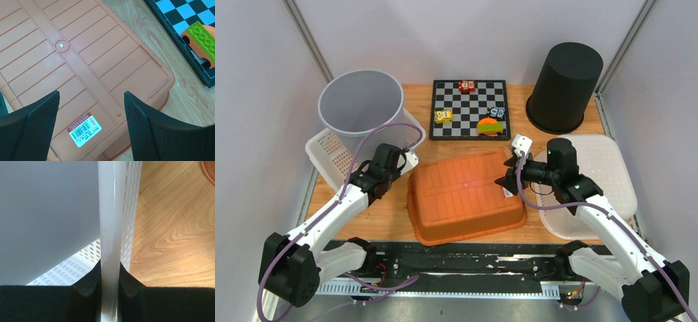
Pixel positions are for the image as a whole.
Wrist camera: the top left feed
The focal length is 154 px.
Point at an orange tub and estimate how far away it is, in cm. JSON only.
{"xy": [65, 57], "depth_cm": 23.7}
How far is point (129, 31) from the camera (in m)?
0.253
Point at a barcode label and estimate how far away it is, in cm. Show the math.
Location: (86, 130)
Opposite edges: (72, 139), (96, 120)
Size in pixels = √((96 − 72)² + (139 − 120)²) = 31 px
Physical size ≈ 4.0 cm
Depth = focal length × physical size ÷ size in pixels = 154 × 4.0 ÷ 31 = 19.9 cm
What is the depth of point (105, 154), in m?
0.292
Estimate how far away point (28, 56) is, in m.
0.236
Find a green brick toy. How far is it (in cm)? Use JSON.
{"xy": [208, 43], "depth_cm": 31.4}
